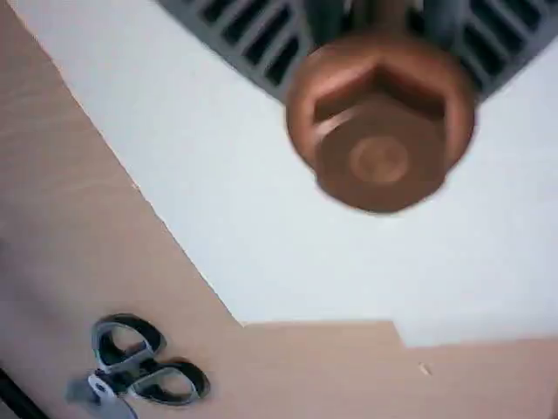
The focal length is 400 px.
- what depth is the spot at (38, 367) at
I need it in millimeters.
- 216 mm or so.
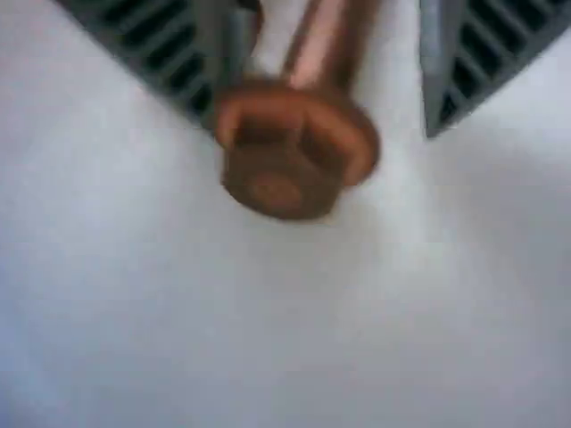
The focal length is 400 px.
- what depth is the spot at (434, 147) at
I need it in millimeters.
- 107 mm or so.
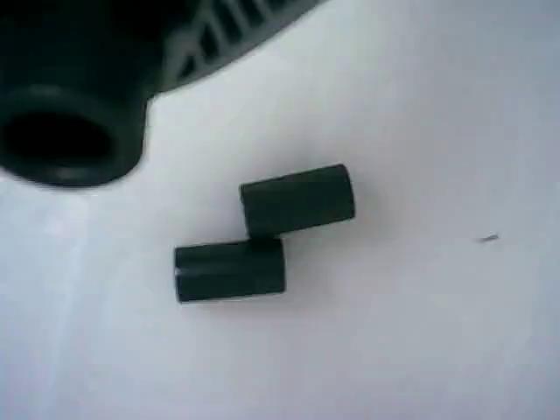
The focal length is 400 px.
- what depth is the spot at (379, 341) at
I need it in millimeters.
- 276 mm or so.
